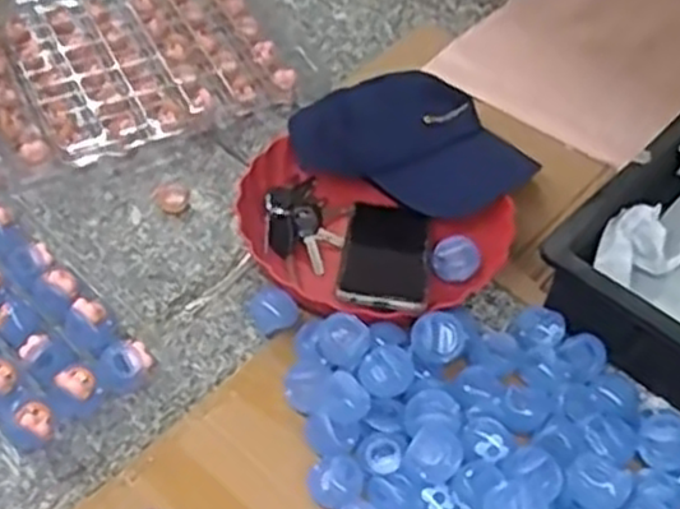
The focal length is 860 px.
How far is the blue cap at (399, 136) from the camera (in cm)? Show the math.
Endpoints: (305, 106), (521, 187)
Physical span ≈ 22.6 cm
Span in pixels = √((521 − 305)² + (187 − 106)²) = 231 px
Distance = focal length × physical span ÷ span in pixels = 860 × 22.6 ÷ 231 = 84.1 cm
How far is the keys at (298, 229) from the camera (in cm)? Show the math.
Endpoints: (278, 186), (321, 275)
Physical span ≈ 9.4 cm
Span in pixels = √((321 − 278)² + (275 − 186)²) = 99 px
Distance = focal length × physical span ÷ span in pixels = 860 × 9.4 ÷ 99 = 81.7 cm
